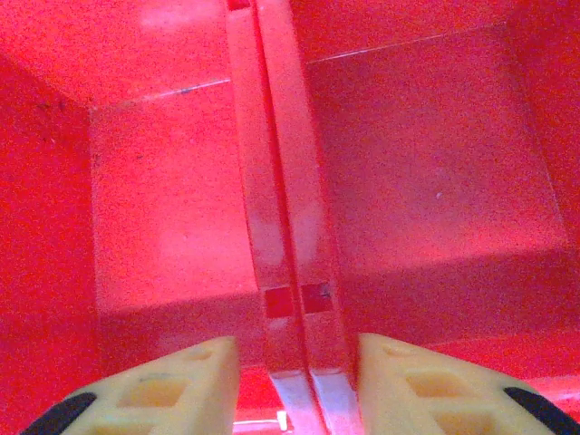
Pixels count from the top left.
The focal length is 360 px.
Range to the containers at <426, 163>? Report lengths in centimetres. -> 16.2 cm
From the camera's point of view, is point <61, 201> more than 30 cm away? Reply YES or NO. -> NO
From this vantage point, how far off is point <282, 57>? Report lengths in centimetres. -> 9.5 cm
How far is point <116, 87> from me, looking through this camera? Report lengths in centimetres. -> 17.5 cm
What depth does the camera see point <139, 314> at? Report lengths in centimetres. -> 16.8 cm
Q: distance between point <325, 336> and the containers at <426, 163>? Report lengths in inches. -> 4.3 in
